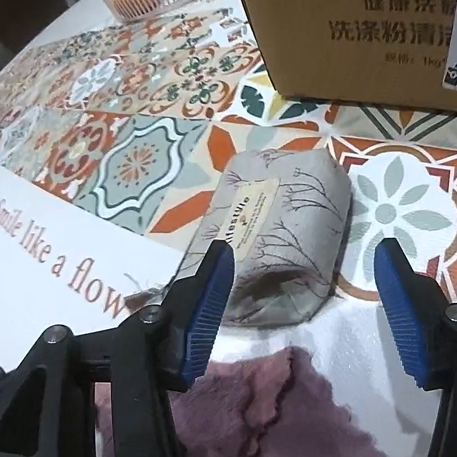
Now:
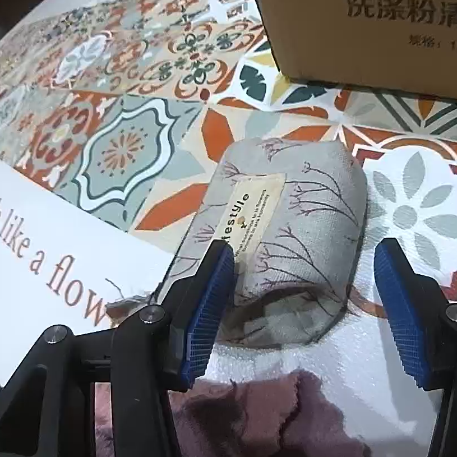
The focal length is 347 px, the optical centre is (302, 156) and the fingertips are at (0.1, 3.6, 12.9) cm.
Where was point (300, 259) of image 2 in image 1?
[290, 246]
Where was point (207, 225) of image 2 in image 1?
[214, 224]
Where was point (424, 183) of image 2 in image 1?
[402, 183]
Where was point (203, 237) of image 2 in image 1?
[209, 235]
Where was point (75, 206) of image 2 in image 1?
[94, 215]
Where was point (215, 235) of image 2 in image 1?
[219, 233]
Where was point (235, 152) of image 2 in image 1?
[237, 162]
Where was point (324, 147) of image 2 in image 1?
[313, 155]
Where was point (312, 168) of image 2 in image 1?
[301, 172]
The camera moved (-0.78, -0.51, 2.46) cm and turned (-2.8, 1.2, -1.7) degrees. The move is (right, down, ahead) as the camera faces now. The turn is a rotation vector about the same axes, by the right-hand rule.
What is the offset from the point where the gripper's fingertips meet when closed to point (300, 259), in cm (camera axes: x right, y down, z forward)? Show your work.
In image 1: (290, 246)
Lens distortion: small
With the camera's turn undone = (290, 246) rotated by (2.8, -1.2, 1.7) degrees = (281, 228)
Disparity in y = 228 - 259 = -31 px
Pixels from centre = 228 - 156 = 72 px
Depth = (focal length * move down - pixels from centre * move ahead) / disparity = (347 * (-0.51) - 72 * 2.46) / (-31) = (-176.97 - 177.12) / (-31) = -354.09 / (-31) = 11.4 cm
Right of the camera = (x - centre x) * depth / focal length = (300 - 302) * 11.4 / 347 = -0.1 cm
Down from the camera = (y - centre y) * depth / focal length = (259 - 156) * 11.4 / 347 = 3.4 cm
From the fingertips = (right, down, depth) - fingertips = (-0.1, 3.4, 11.4) - (0.1, 3.6, 12.9) = (-0.2, -0.2, -1.5) cm
Between the fingers? yes
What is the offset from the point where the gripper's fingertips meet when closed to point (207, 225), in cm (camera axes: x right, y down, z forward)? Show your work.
In image 1: (214, 224)
Lens distortion: small
With the camera's turn undone = (214, 224) rotated by (2.8, -1.2, 1.7) degrees = (205, 204)
Disparity in y = 204 - 225 = -21 px
Pixels from centre = 204 - 156 = 48 px
Depth = (focal length * move down - pixels from centre * move ahead) / disparity = (347 * (-0.51) - 48 * 2.46) / (-21) = (-176.97 - 118.08) / (-21) = -295.05 / (-21) = 14.1 cm
Right of the camera: about -4.0 cm
Down from the camera: about 2.9 cm
From the fingertips = (right, down, depth) - fingertips = (-4.0, 2.9, 14.1) - (0.1, 3.6, 12.9) = (-4.1, -0.7, 1.2) cm
Between the fingers? maybe
